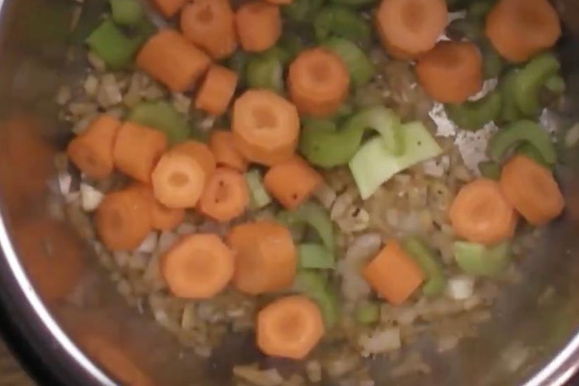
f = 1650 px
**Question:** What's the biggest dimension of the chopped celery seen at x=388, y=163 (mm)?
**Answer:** 29 millimeters

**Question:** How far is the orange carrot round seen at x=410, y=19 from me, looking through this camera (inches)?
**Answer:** 21.6 inches

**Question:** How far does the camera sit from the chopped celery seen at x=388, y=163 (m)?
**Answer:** 0.548 meters

